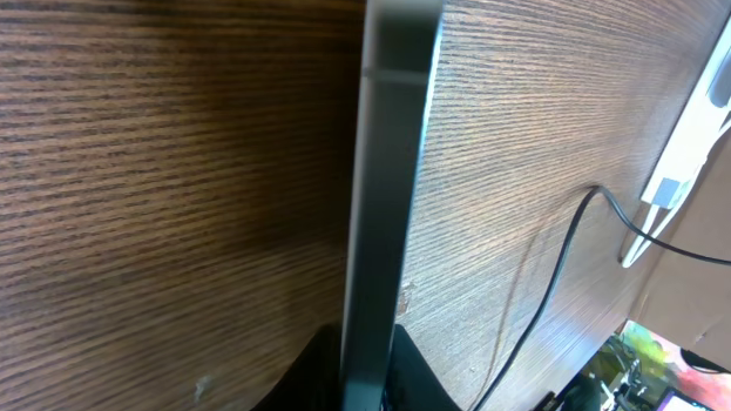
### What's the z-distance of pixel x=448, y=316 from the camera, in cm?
I'd say 20.0 centimetres.

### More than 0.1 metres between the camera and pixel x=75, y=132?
No

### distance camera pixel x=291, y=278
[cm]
Somewhere near 11.4 centimetres.

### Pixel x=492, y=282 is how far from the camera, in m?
Maybe 0.218 metres.

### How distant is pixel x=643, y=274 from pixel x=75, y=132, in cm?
roughly 82.4 centimetres

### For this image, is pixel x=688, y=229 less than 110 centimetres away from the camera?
Yes

